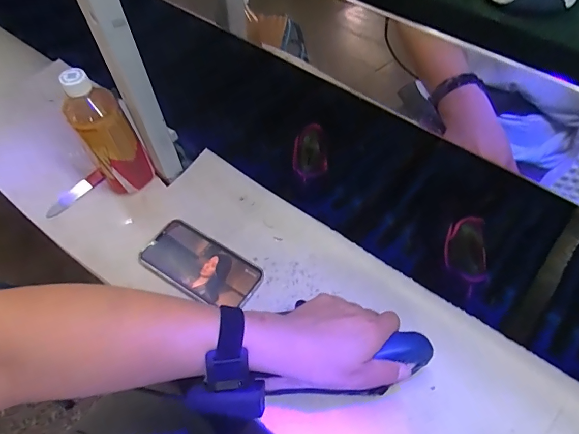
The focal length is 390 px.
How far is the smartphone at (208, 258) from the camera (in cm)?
53.3
